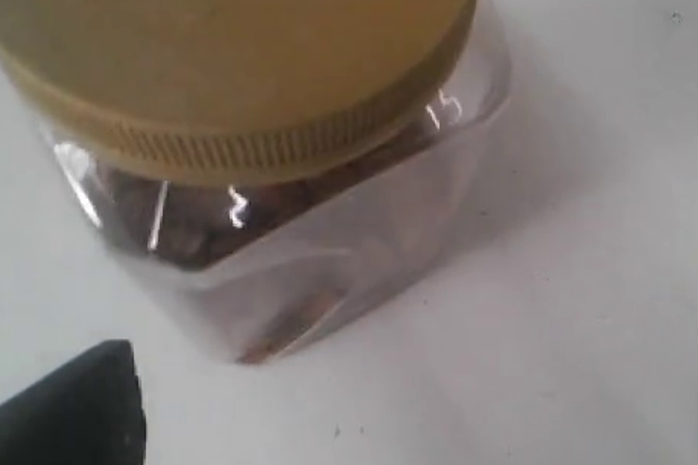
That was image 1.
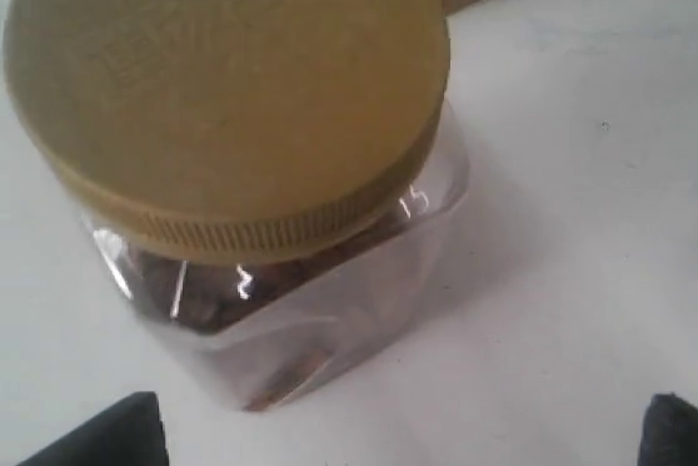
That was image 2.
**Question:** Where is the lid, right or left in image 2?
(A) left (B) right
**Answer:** (A) left

